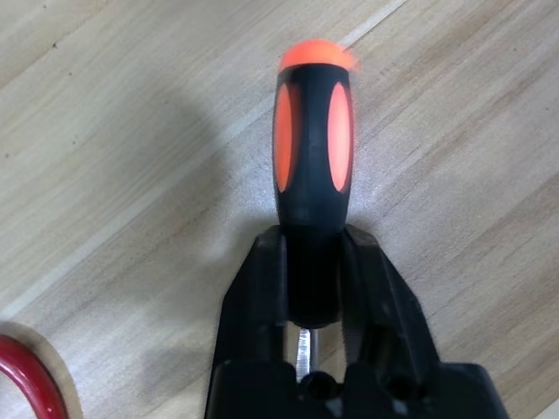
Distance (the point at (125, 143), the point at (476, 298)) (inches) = 5.1
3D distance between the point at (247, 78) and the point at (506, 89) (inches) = 3.4
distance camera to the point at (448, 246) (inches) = 4.9
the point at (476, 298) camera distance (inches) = 4.8
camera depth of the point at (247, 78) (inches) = 5.2
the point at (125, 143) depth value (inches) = 5.3
